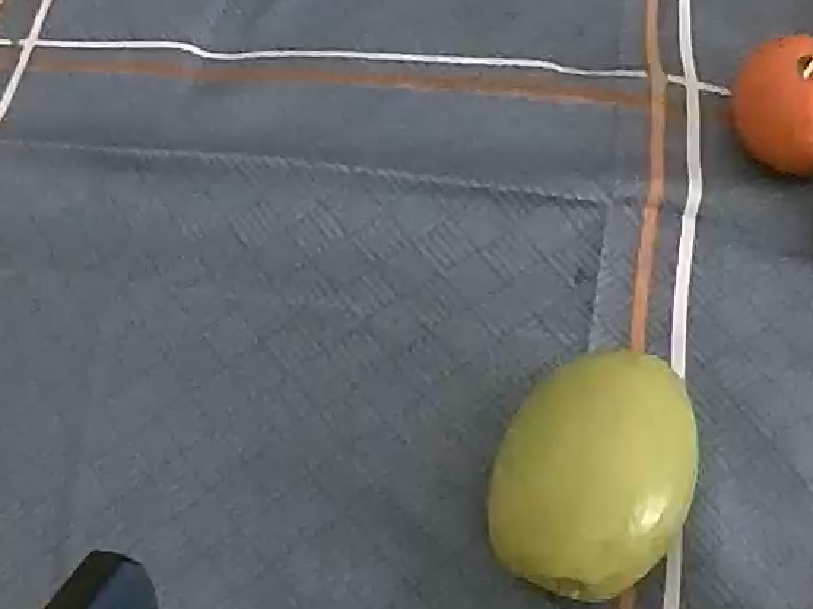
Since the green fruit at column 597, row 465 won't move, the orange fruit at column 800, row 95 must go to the left in the image to meet it.
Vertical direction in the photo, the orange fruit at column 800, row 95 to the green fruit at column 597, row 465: down.
